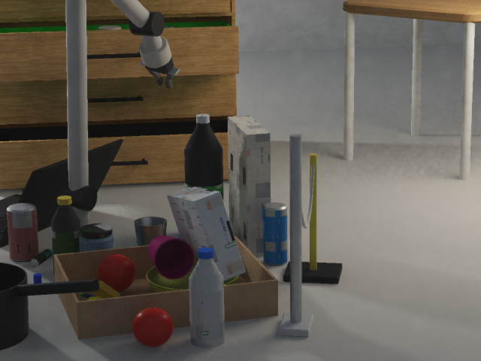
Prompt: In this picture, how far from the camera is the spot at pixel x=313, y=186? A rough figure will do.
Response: That's 2.7 metres.

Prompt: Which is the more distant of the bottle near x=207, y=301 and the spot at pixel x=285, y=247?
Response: It's the spot at pixel x=285, y=247.

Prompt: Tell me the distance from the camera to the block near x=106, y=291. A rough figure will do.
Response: 2.6 metres, roughly.

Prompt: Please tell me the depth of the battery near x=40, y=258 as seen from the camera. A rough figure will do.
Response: 2.9 metres from the camera.

